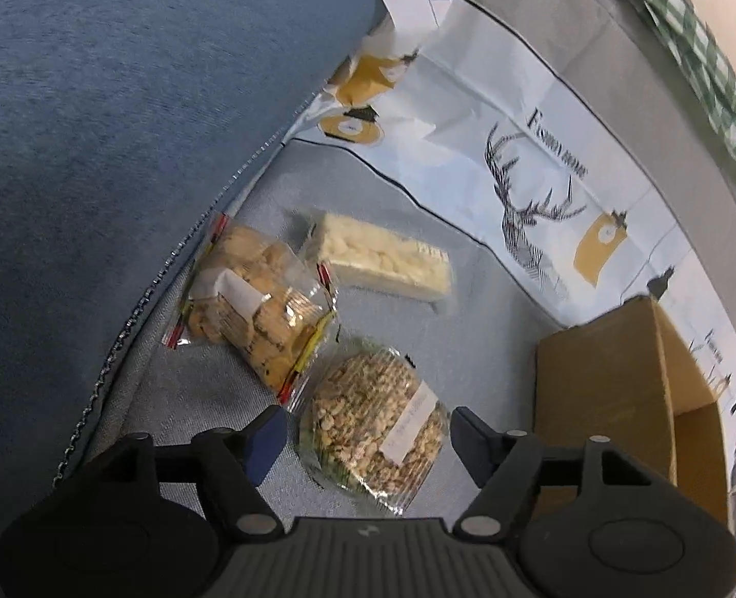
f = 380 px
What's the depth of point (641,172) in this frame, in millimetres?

Point (641,172) sits about 428 millimetres away.

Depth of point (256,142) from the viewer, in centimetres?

Its depth is about 21.4 centimetres.

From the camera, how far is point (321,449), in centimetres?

About 18.1 centimetres from the camera.

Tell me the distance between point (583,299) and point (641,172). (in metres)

They're about 0.216 metres apart.

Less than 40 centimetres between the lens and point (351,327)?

Yes

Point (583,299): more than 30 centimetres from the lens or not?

Yes

